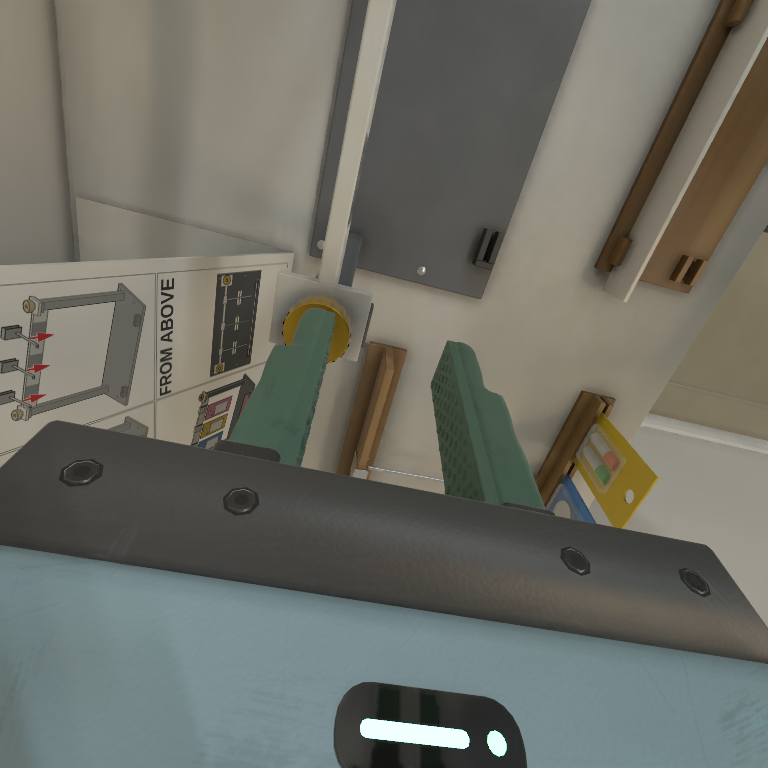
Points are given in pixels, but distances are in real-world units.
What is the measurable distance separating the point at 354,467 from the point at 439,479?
0.101 m

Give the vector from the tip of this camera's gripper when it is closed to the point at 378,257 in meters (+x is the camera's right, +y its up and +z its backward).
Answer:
(-0.006, 0.105, -0.238)

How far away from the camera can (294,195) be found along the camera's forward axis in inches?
14.67

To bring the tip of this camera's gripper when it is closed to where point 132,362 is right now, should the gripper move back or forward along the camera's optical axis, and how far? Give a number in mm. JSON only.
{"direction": "forward", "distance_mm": 140}

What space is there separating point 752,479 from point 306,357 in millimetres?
1618

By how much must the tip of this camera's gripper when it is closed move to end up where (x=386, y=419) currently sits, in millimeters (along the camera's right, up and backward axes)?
(2, -52, -319)

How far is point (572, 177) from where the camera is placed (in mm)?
368

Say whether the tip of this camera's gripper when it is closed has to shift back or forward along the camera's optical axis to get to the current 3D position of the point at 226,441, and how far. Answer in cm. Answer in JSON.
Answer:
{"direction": "back", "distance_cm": 7.4}

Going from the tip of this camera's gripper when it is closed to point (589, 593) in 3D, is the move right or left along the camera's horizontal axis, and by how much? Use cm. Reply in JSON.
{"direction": "right", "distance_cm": 2.9}

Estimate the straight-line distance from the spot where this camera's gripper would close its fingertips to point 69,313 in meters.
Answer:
0.206

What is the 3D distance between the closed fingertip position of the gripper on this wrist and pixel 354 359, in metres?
0.049

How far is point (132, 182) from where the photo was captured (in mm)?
367

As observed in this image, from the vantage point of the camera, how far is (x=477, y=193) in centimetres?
36.6

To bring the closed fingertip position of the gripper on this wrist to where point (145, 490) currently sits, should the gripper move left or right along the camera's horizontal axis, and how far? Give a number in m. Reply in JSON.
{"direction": "left", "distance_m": 0.032}

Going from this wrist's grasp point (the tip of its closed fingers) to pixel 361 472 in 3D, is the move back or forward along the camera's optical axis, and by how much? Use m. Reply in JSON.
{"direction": "forward", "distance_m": 0.284}

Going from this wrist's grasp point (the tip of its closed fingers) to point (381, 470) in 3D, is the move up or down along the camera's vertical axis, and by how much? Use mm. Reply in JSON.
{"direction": "down", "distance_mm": 107}

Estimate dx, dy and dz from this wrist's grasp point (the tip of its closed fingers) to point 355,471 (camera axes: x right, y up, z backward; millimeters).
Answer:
(-30, -103, -283)

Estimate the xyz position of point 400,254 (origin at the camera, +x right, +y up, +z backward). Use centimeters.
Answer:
(1.5, 12.0, -38.9)

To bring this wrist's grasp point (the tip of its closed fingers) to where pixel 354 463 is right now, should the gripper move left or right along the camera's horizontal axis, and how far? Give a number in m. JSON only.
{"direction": "left", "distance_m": 0.032}
